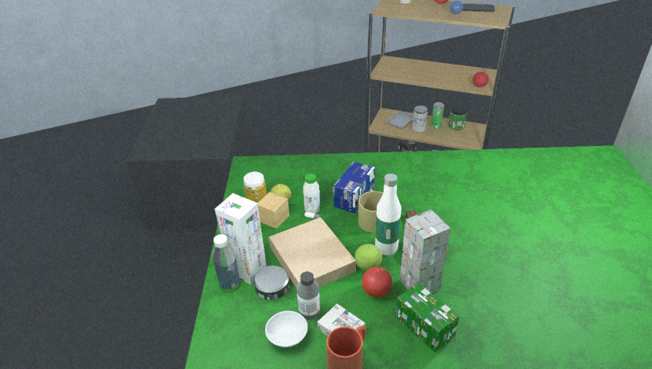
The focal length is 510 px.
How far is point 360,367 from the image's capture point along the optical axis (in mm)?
1041

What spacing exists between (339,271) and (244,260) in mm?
231

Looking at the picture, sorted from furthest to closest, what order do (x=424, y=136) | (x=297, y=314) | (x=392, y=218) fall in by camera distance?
(x=424, y=136)
(x=392, y=218)
(x=297, y=314)

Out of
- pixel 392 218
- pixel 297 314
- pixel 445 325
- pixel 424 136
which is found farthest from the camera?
pixel 424 136

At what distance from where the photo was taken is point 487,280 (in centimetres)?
125.3

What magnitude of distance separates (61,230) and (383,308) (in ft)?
6.713

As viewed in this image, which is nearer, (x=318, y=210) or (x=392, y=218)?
(x=392, y=218)

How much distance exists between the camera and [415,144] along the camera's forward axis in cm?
278.6

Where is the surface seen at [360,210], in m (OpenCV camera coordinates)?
(0.092, 0.069, 1.379)

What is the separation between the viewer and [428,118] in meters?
2.747

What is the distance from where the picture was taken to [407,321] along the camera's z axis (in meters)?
1.138

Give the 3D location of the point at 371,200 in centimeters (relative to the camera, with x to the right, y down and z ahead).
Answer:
(12.8, 4.4, 143.2)

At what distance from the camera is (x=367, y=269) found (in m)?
1.260

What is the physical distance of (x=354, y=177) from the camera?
1.462 m

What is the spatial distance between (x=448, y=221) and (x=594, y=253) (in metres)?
0.372

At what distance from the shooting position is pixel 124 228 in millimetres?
2605

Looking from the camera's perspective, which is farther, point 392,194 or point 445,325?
point 392,194

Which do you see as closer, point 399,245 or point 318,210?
point 399,245

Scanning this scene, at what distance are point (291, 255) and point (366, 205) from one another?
0.917 ft

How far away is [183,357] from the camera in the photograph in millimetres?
2008

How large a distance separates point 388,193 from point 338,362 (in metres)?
0.411

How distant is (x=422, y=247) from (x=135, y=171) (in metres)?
1.684

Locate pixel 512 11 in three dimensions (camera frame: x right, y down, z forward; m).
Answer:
(0.839, -0.776, 2.306)
